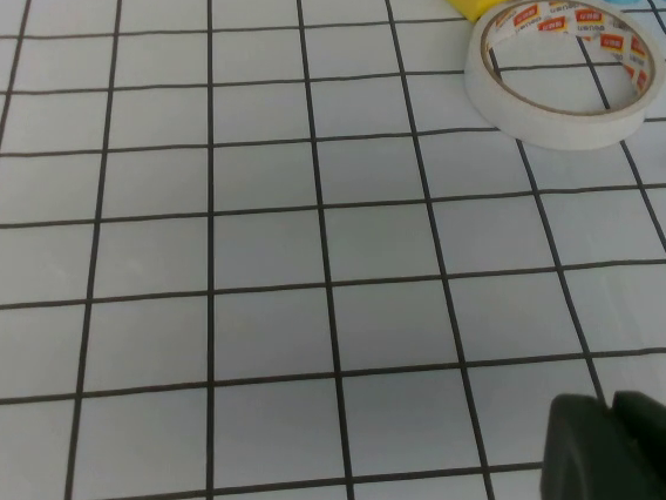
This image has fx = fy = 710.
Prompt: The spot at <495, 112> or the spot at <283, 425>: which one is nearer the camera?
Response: the spot at <283, 425>

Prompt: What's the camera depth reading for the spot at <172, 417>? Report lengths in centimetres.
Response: 26.6 centimetres

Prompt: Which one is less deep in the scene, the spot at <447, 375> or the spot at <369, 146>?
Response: the spot at <447, 375>

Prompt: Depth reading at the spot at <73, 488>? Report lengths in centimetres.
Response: 25.1 centimetres

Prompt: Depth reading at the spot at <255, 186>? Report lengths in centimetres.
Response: 33.1 centimetres

